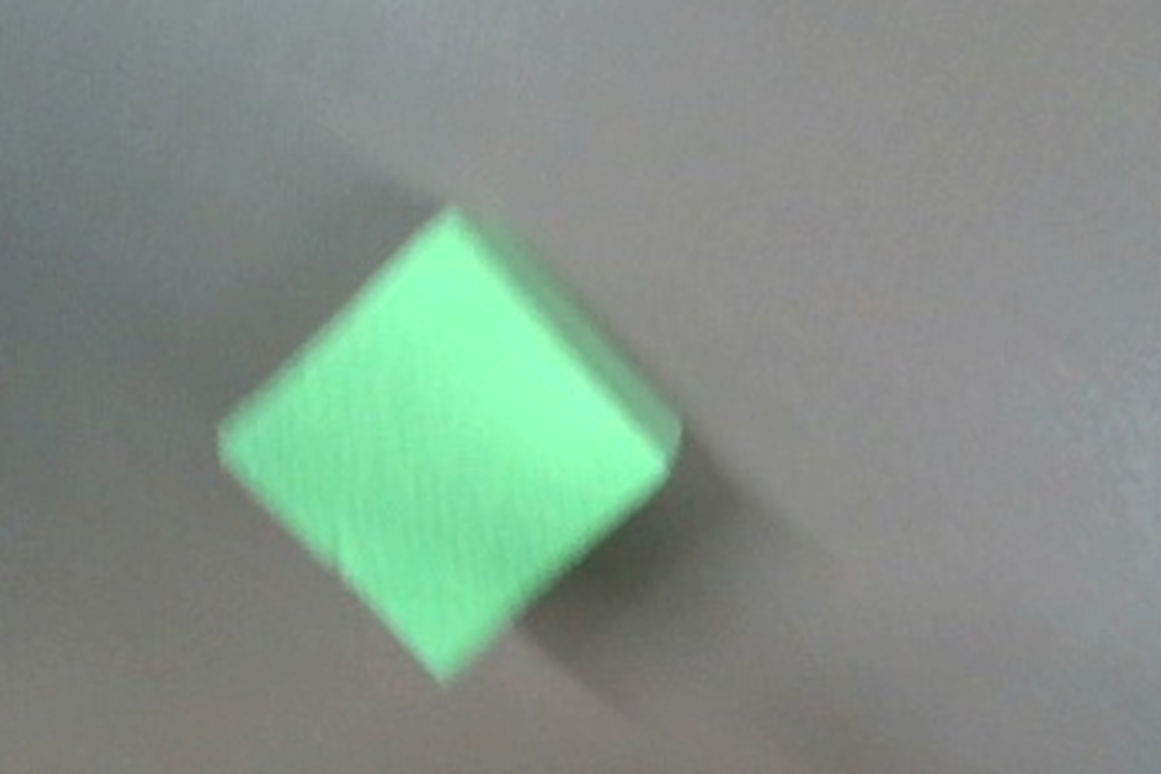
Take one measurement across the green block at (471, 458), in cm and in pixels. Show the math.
Physical size ≈ 6.0 cm
Edge pixels: (335, 318), (572, 562)
Apparent size = √((572 - 335)² + (562 - 318)²) = 340 px
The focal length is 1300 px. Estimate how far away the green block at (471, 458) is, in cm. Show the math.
Depth = focal length × physical size / apparent size = 1300 × 6.0 / 340 = 22.9 cm
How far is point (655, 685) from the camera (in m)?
0.30
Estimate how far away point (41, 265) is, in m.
0.28
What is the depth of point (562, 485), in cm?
23.2
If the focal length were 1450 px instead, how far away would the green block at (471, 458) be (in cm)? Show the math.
Depth = focal length × physical size / apparent size = 1450 × 6.0 / 340 = 25.6 cm
